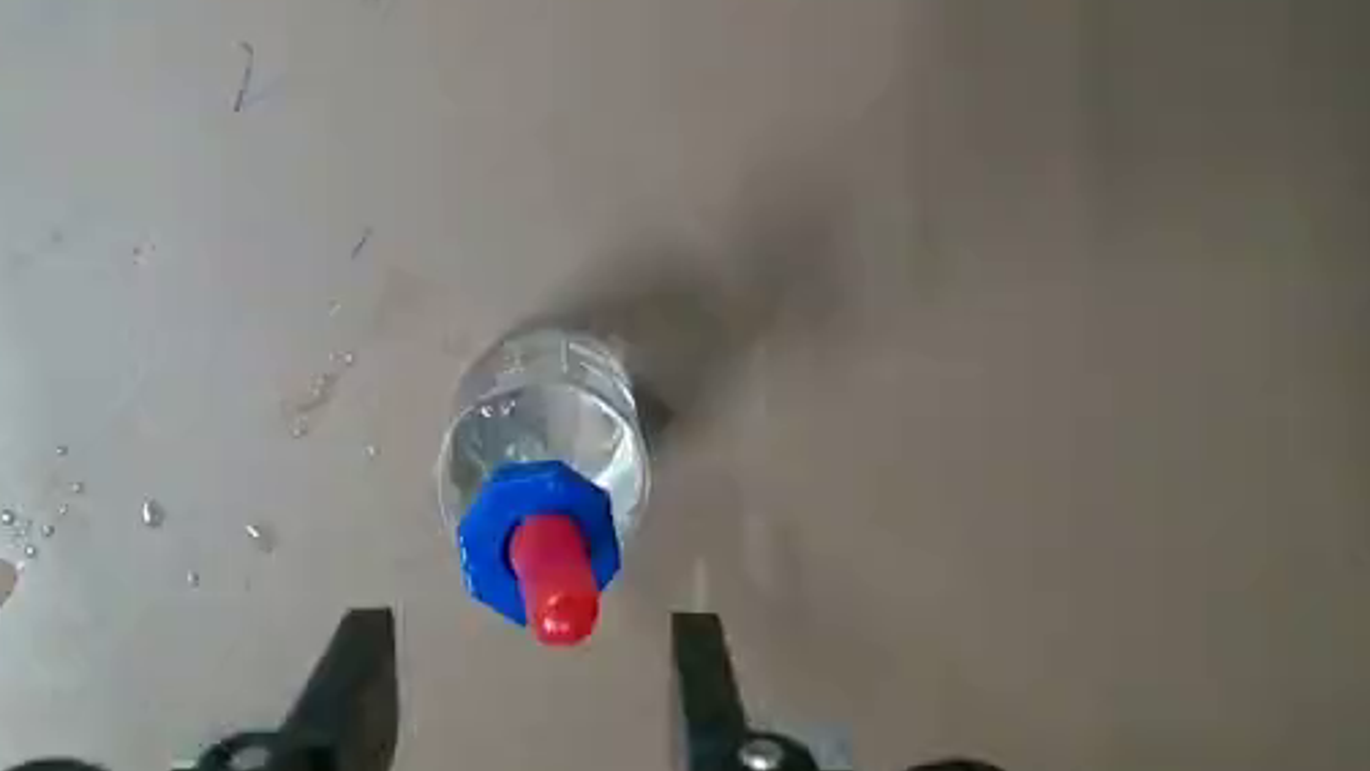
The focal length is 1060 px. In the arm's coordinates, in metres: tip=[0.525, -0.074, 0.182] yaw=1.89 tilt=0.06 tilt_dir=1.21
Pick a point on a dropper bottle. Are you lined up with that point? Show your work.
Dropper bottle: pixel (543, 483)
Spot straight below the gripper: (539, 490)
Error right in the picture ≈ 0.001 m
Error up in the picture ≈ 0.002 m
Picture right, in the arm's axes = (cos(yaw), sin(yaw)) = (cos(1.89), sin(1.89)) = (-0.314, 0.949)
Picture up, in the arm's axes = (-sin(yaw), cos(yaw)) = (-0.949, -0.314)
Move = error right * picture right + error up * picture up = 0.001 * (-0.314, 0.949) + 0.002 * (-0.949, -0.314) = (-0.002, 0.000) m
Goal = tip + move = (0.525, -0.074) + (-0.002, 0.000) = (0.523, -0.074) m
Length of the move = sqrt((-0.002)^2 + 0.000^2) = 0.002 m
Lined up (within 0.02 m)? 0.002 < 0.02, so yes
